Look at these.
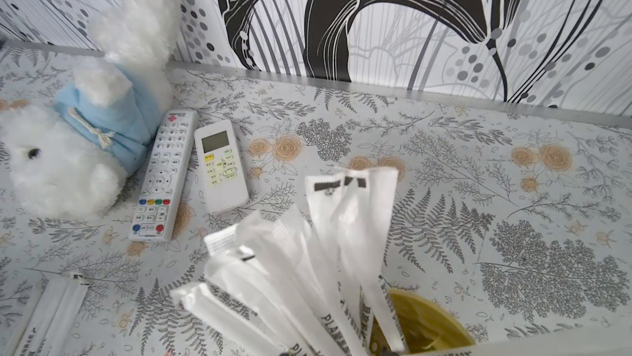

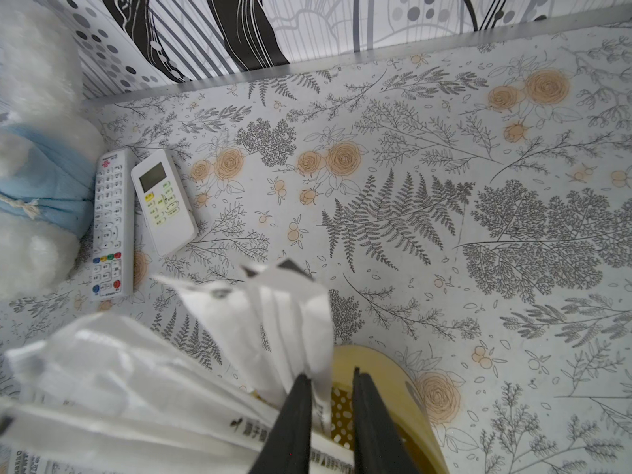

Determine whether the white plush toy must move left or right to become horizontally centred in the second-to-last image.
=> right
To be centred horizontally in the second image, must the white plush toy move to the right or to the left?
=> right
